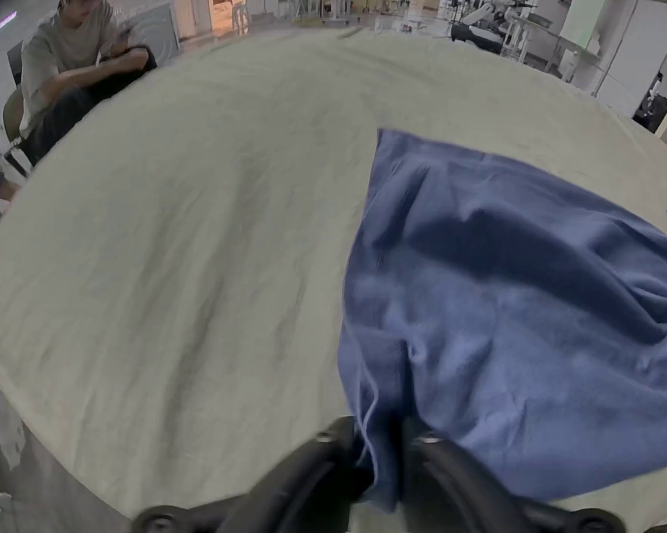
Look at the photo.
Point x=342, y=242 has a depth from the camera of 18.2 centimetres.
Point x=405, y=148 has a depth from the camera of 23.7 centimetres.
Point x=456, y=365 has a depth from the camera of 12.6 centimetres.
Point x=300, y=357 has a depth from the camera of 14.4 centimetres.
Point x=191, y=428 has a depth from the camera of 12.4 centimetres.
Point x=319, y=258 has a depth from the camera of 17.7 centimetres.
